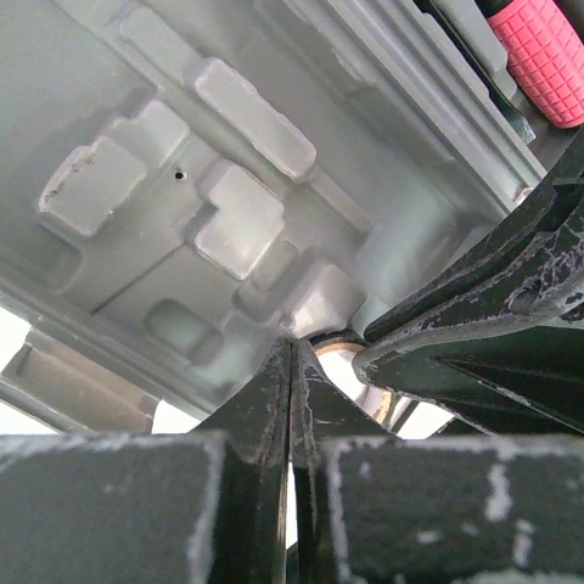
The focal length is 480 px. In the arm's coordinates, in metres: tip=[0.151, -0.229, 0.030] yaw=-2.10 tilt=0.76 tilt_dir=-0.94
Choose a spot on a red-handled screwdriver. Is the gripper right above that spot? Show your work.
Red-handled screwdriver: at (550, 61)
Spot straight below the gripper: (277, 340)
Offset right in the picture ≈ 0.096 m
Offset up in the picture ≈ 0.093 m
Picture right, in the arm's axes = (cos(yaw), sin(yaw)) = (cos(-2.10), sin(-2.10)) = (-0.505, -0.863)
Picture up, in the arm's axes = (-sin(yaw), cos(yaw)) = (0.863, -0.505)
Move = offset right · picture right + offset up · picture up = 0.096 · (-0.505, -0.863) + 0.093 · (0.863, -0.505) = (0.032, -0.130) m
Target = tip + move = (0.151, -0.229) + (0.032, -0.130) = (0.183, -0.359) m
Distance to move = √(0.032² + (-0.130)²) = 0.134 m
Lined up (within 0.02 m)? 0.134 ≥ 0.02, so no
